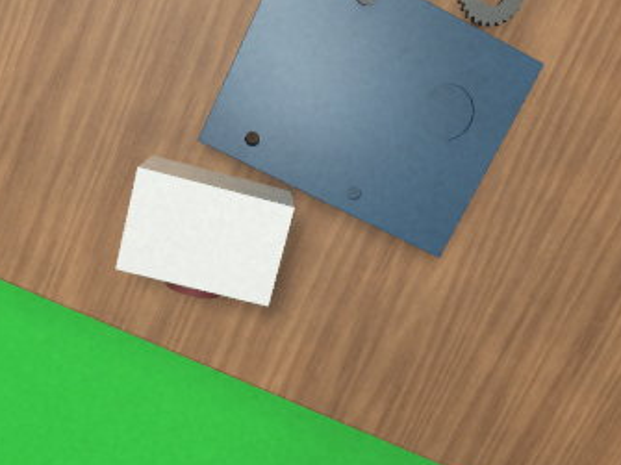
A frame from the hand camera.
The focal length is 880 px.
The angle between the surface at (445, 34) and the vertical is 90°.
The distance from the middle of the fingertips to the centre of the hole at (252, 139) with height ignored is 0.04m.
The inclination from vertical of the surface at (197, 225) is 90°.
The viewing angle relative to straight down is 11°.
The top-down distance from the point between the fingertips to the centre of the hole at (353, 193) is 0.04m.
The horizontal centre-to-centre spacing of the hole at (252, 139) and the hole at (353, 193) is 0.07m.
